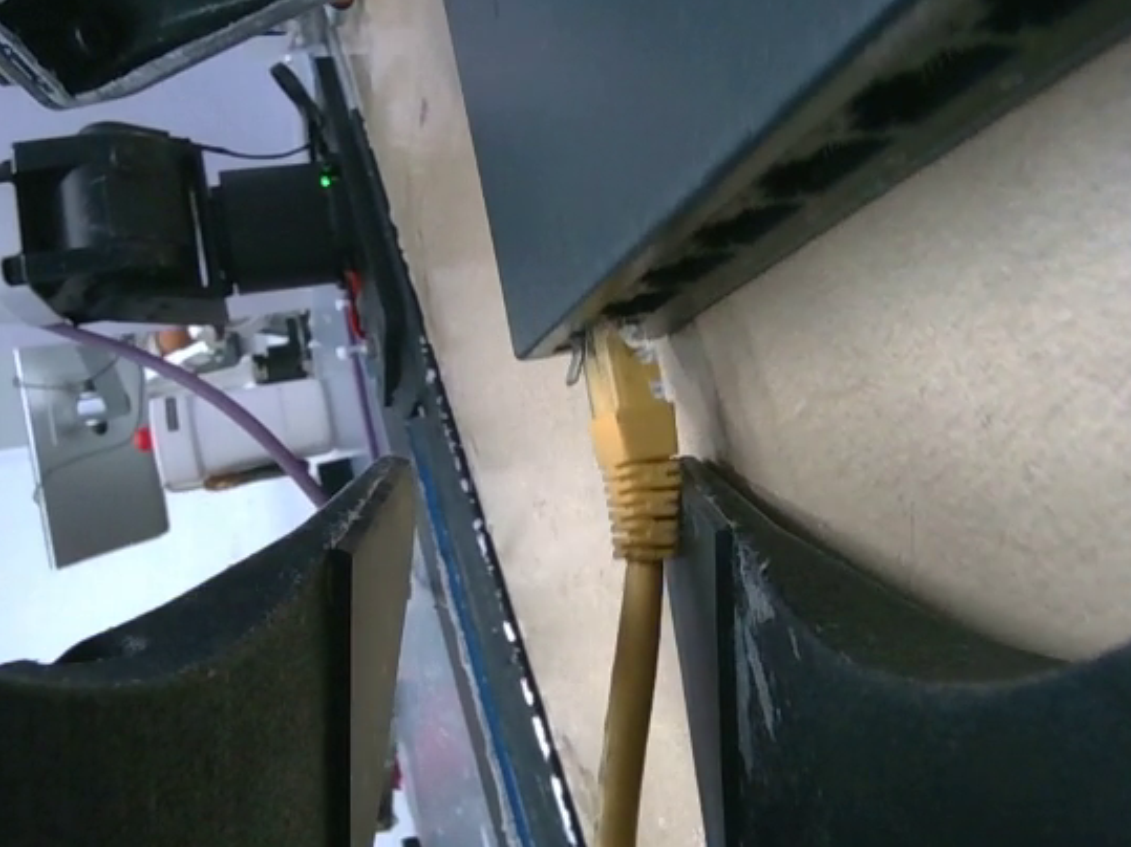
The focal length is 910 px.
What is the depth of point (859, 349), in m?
0.103
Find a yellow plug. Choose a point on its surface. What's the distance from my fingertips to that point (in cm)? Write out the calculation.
Where the fingertips would meet: pixel (538, 538), depth ≈ 14.8 cm
Yellow plug: pixel (628, 405), depth ≈ 12.9 cm
Ahead = object depth − fingertip depth = 12.9 − 14.8 = -1.9 cm
Right of the fingertips ≈ 1.3 cm
Down from the fingertips ≈ -2.2 cm
Total distance = √(ahead² + right² + down²) = √((-1.9)² + 1.3² + (-2.2)²) = 3.2 cm
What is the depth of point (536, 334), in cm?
13.5
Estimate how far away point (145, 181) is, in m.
0.405
